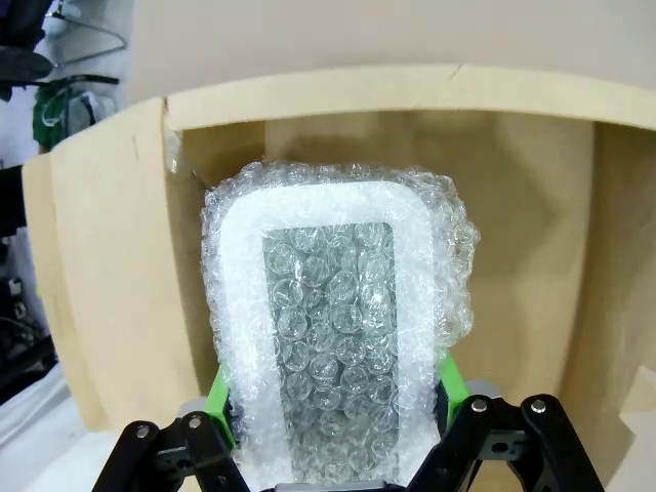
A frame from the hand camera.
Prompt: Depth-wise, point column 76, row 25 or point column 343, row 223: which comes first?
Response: Checking point column 76, row 25 against point column 343, row 223, the one with less depth is point column 343, row 223.

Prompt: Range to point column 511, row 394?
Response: The z-distance from the camera to point column 511, row 394 is 20.1 centimeters.

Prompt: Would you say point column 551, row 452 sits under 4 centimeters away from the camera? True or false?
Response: false

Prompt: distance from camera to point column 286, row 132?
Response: Point column 286, row 132 sits 18.9 centimeters from the camera.

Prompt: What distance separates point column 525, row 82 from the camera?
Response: Point column 525, row 82 lies at roughly 8.3 centimeters from the camera.

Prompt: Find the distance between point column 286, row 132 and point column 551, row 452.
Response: The real-world distance between point column 286, row 132 and point column 551, row 452 is approximately 18.1 centimeters.

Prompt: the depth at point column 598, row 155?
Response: Point column 598, row 155 sits 15.5 centimeters from the camera.

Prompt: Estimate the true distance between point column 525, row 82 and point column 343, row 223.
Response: The distance separating point column 525, row 82 and point column 343, row 223 is roughly 6.5 centimeters.

